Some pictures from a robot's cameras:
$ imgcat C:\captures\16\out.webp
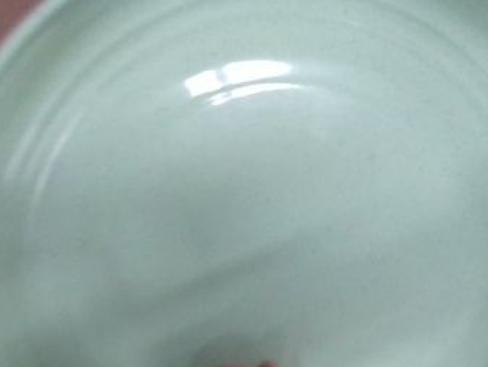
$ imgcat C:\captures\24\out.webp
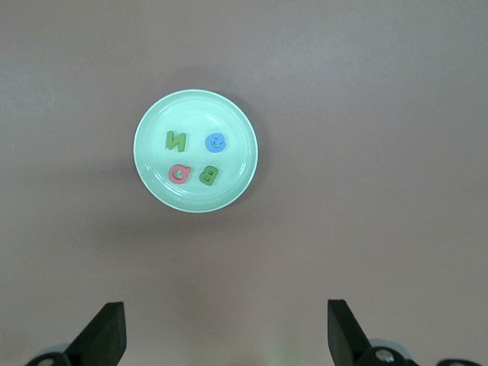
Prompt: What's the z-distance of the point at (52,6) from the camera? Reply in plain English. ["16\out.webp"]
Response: Its depth is about 13.7 centimeters.

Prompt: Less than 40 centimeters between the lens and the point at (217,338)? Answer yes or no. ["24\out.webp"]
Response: No

